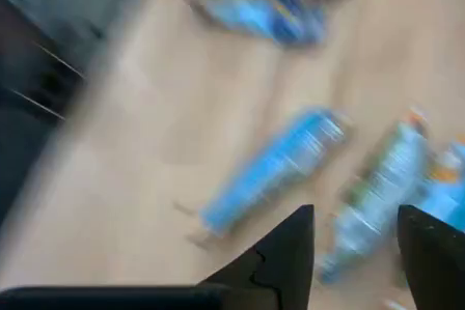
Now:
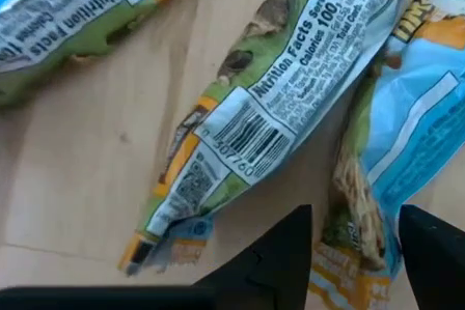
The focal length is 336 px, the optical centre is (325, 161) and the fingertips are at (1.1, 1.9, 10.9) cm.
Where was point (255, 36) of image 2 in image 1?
[354, 182]
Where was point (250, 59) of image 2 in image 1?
[354, 194]
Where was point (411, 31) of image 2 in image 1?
[430, 178]
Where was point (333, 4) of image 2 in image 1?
[388, 169]
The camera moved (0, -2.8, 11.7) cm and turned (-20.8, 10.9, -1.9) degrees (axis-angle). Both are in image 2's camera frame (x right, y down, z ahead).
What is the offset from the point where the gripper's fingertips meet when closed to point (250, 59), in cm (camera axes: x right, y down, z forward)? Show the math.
Same point in image 1: (354, 194)
Lens distortion: small
With the camera's turn undone = (354, 194) rotated by (20.8, -10.9, 1.9) degrees = (290, 69)
Parallax in x = 290 - 250 = 40 px
Pixels from centre = 290 - 325 = -35 px
Depth = (focal length * move right - pixels from centre * move ahead) / parallax = (336 * 0 - (-35) * 11.7) / 40 = (0 - (-409.5)) / 40 = 409.5 / 40 = 10.2 cm
Right of the camera = (x - centre x) * depth / focal length = (250 - 325) * 10.2 / 336 = -2.3 cm
Down from the camera = (y - centre y) * depth / focal length = (59 - 161) * 10.2 / 336 = -3.1 cm
From the fingertips = (right, down, depth) - fingertips = (-2.3, -3.1, 10.2) - (1.1, 1.9, 10.9) = (-3.4, -5.0, -0.7) cm
Between the fingers? no
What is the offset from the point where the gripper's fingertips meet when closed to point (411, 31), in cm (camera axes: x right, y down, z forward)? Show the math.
Same point in image 1: (430, 178)
Lens distortion: small
With the camera's turn undone = (430, 178) rotated by (20.8, -10.9, 1.9) degrees = (367, 57)
Parallax in x = 367 - 411 = -44 px
Pixels from centre = 367 - 325 = 42 px
Depth = (focal length * move right - pixels from centre * move ahead) / parallax = (336 * 0 - 42 * 11.7) / (-44) = (0 - 491.4) / (-44) = -491.4 / (-44) = 11.2 cm
Right of the camera = (x - centre x) * depth / focal length = (411 - 325) * 11.2 / 336 = 2.9 cm
Down from the camera = (y - centre y) * depth / focal length = (31 - 161) * 11.2 / 336 = -4.3 cm
From the fingertips = (right, down, depth) - fingertips = (2.9, -4.3, 11.2) - (1.1, 1.9, 10.9) = (1.8, -6.2, 0.3) cm
Between the fingers? no
